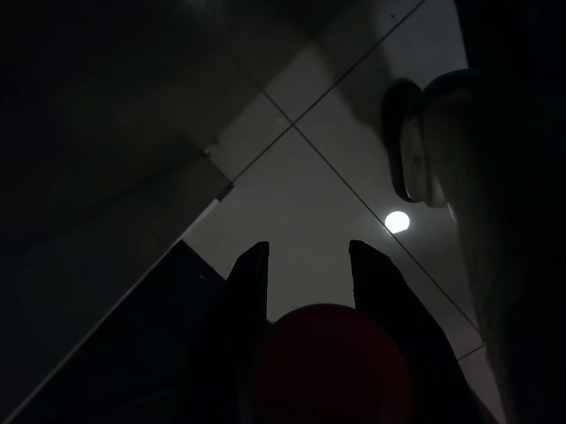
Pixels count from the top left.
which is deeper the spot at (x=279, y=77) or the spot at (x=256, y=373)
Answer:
The spot at (x=279, y=77)
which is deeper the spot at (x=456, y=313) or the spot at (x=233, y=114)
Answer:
The spot at (x=456, y=313)
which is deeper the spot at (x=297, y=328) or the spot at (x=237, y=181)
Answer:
The spot at (x=237, y=181)
